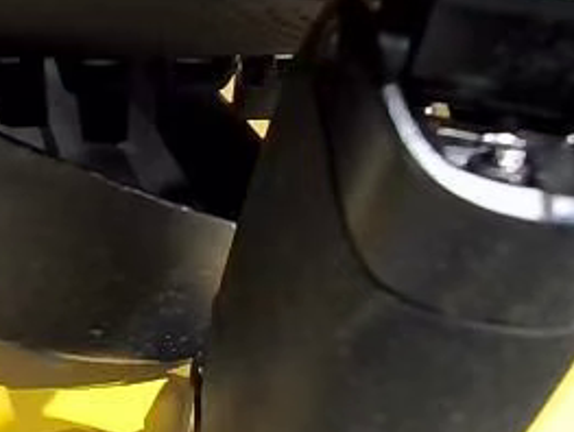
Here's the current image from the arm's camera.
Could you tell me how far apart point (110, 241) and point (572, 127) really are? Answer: It comes to 6.1 cm.
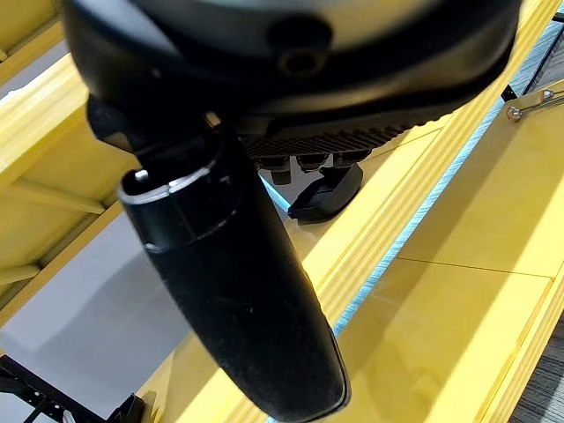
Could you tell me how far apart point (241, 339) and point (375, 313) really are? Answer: It comes to 75.3 cm.
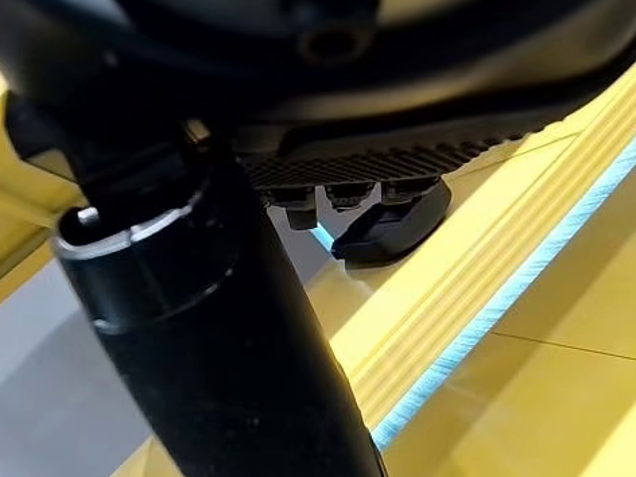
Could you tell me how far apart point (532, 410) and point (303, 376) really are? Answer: It comes to 69.1 cm.
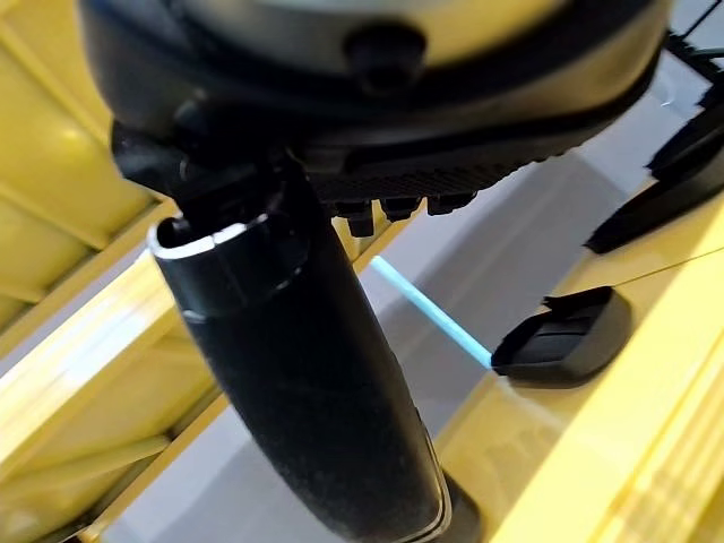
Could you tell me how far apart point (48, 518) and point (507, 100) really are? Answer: It comes to 71.8 cm.
